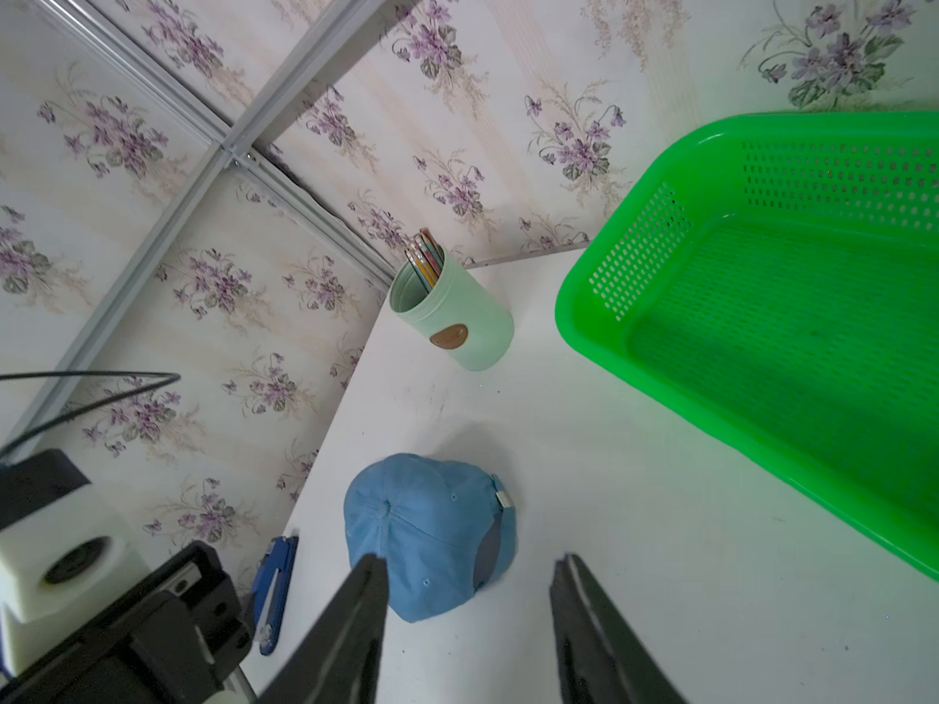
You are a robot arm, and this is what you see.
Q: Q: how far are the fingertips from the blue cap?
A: My estimate: 0.327 meters.
